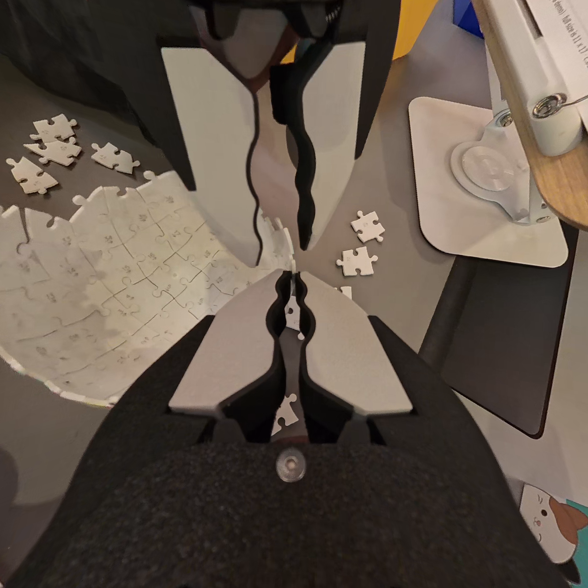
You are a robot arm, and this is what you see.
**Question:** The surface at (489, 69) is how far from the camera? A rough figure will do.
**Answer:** 25 cm

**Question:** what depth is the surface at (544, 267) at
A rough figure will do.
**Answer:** 26 cm

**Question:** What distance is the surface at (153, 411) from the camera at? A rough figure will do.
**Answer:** 6 cm

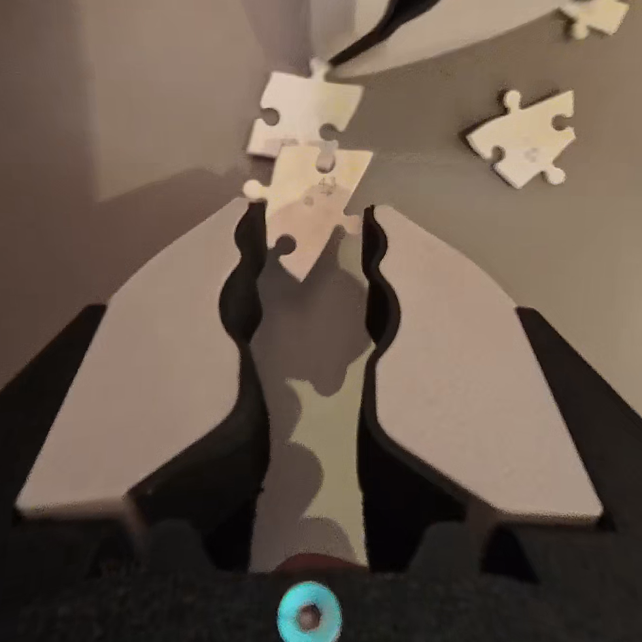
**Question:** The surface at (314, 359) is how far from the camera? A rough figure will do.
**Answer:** 17 cm

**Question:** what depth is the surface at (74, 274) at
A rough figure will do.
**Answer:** 15 cm

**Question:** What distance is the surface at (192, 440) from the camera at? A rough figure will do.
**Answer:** 7 cm

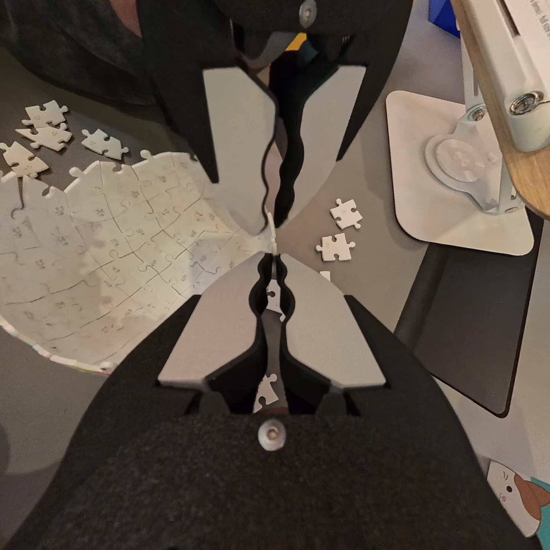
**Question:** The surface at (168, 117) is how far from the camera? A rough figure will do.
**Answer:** 23 cm

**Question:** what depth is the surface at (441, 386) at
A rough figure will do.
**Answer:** 20 cm

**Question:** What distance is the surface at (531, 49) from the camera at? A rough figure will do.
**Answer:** 13 cm

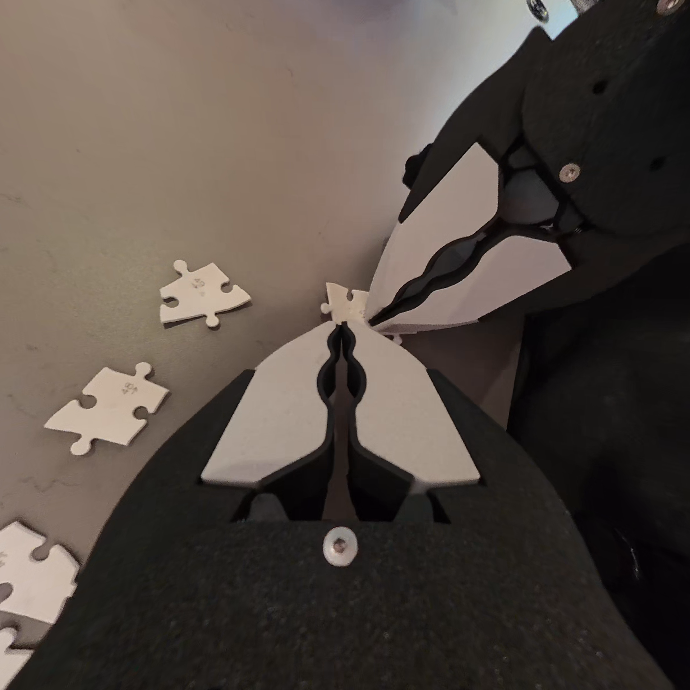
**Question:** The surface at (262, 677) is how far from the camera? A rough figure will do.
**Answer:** 4 cm

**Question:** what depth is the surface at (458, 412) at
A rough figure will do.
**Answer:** 8 cm

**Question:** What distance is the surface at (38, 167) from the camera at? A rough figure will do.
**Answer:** 12 cm

